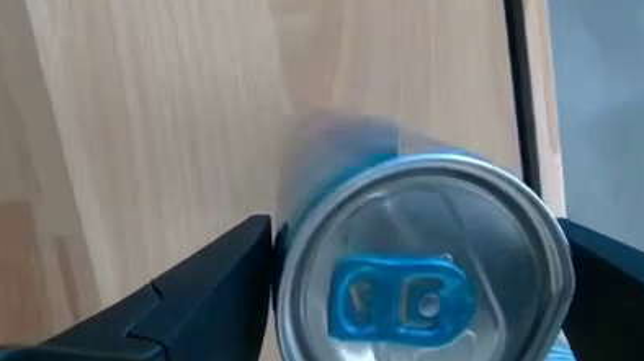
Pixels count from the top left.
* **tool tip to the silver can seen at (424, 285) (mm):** 25
